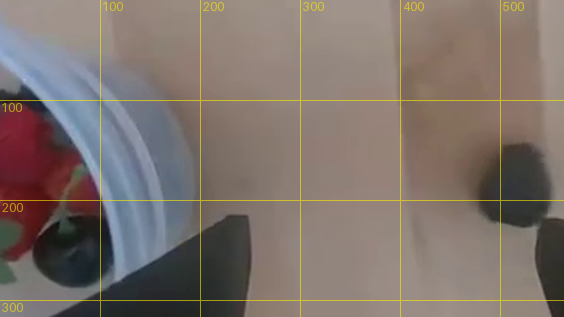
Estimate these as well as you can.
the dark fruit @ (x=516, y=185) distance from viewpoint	17cm
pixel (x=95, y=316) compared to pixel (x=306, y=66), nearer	Pixel (x=95, y=316)
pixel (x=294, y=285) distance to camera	19cm
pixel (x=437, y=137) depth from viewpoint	17cm
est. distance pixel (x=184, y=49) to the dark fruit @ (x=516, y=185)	12cm
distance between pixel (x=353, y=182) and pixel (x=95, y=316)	12cm
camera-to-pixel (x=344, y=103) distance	17cm
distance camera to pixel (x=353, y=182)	18cm
